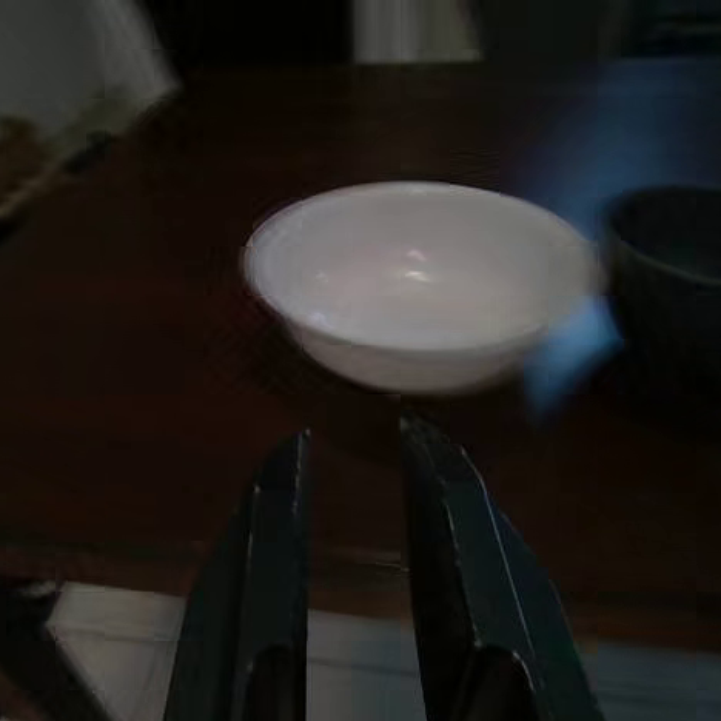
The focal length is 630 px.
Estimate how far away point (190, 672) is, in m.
0.066
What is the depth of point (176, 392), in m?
0.292
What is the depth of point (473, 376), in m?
0.250
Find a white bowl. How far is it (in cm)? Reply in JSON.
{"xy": [410, 285], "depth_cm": 30.9}
